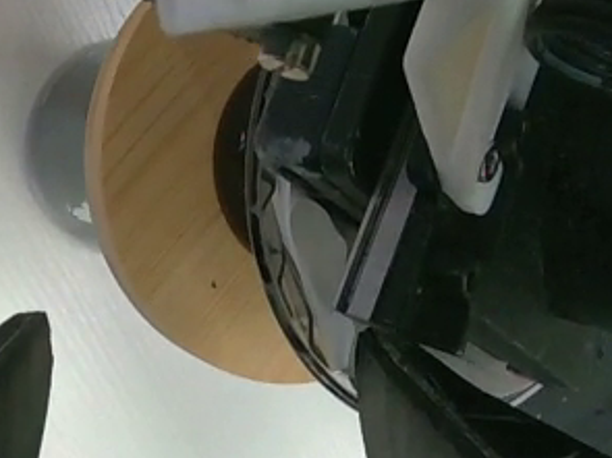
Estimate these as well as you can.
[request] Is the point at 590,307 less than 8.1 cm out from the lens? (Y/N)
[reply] N
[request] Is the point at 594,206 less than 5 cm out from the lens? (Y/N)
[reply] N
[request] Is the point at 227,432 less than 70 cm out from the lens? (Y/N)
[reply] Y
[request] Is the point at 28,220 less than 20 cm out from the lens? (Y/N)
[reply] N
